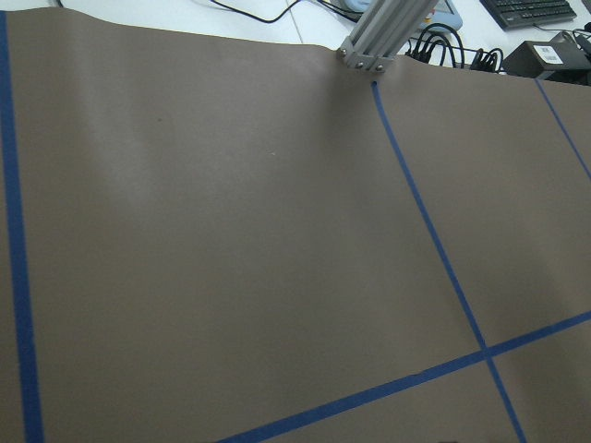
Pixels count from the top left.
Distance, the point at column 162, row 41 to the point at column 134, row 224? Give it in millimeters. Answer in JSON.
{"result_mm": 209}
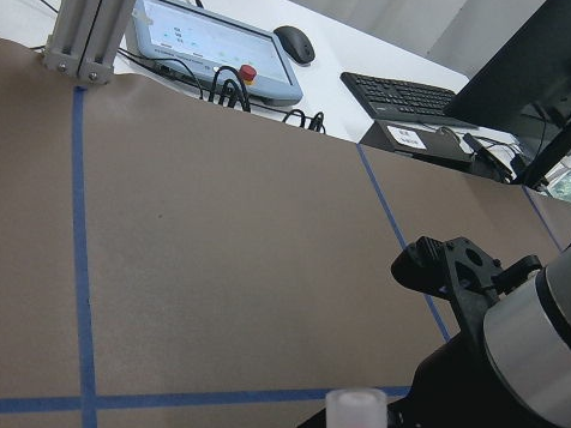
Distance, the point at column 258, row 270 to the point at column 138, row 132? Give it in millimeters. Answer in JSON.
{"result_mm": 202}
